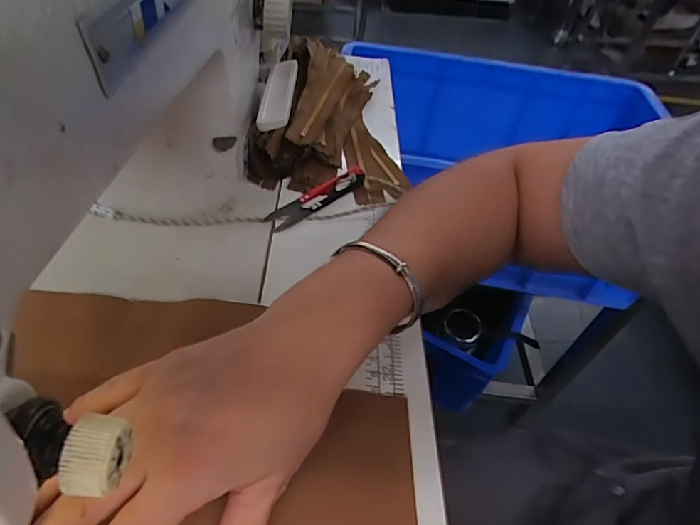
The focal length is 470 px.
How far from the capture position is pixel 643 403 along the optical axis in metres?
1.191

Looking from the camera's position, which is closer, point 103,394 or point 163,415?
point 163,415

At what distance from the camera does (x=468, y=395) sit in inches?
33.69

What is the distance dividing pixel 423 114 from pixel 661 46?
2.048 metres

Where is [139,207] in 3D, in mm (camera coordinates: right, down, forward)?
(-161, -42, 342)

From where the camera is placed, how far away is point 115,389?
8.68 inches

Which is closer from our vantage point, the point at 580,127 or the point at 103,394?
the point at 103,394

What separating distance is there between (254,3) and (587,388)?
120.2 cm

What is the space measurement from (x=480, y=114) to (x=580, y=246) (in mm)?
626

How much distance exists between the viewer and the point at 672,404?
1.173 meters

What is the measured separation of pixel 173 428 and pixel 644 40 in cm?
263.0

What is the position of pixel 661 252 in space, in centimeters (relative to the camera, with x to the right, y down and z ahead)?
(16.6, -0.5, 26.8)

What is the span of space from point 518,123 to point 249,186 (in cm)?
66.9

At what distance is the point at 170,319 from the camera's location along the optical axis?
293 mm

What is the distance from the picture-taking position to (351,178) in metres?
0.414

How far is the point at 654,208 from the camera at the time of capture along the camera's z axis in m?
0.267

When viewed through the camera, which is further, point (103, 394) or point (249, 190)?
point (249, 190)

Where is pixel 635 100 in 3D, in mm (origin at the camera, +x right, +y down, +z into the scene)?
(507, -290, 890)

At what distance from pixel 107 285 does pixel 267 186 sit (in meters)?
0.160

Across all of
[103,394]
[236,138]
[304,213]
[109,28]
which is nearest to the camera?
[109,28]

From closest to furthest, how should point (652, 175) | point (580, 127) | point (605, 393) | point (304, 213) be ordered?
1. point (652, 175)
2. point (304, 213)
3. point (580, 127)
4. point (605, 393)

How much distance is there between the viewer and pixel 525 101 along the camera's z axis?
85.7cm

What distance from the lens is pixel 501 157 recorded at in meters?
0.350
